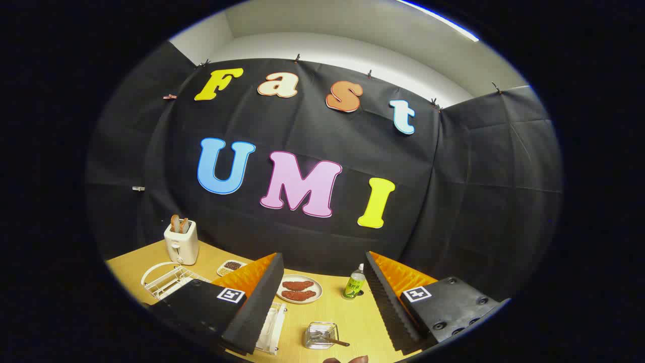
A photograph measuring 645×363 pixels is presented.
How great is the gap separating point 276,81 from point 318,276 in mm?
1184

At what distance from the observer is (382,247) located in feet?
2.741

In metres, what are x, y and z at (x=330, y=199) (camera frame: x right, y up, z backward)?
(0.016, -0.061, -0.772)

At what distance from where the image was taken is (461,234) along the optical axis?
2.036 ft

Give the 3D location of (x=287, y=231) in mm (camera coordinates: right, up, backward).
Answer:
(-184, -235, -740)

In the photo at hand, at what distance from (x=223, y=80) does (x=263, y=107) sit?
0.435 meters

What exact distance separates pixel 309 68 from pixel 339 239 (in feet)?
3.750

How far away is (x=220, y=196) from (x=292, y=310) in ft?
2.130

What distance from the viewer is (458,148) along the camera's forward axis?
744mm

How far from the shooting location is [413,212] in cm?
86.2

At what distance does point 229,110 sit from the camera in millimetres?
675

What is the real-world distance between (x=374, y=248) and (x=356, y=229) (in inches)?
7.27

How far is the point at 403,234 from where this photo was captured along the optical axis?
0.859 metres

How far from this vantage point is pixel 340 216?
0.783 metres

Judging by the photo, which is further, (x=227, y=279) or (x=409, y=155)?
(x=409, y=155)

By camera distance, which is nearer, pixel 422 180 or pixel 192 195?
pixel 192 195

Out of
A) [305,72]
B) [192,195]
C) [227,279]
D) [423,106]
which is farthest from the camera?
[423,106]

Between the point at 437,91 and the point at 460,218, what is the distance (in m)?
1.169

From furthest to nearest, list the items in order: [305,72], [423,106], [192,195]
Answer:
[423,106]
[305,72]
[192,195]

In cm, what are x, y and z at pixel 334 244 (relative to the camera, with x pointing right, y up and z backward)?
(3.9, -32.1, -78.0)

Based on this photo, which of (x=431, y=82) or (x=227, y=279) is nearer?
(x=227, y=279)

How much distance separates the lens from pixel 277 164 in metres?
0.728

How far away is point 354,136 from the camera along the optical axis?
0.792 meters
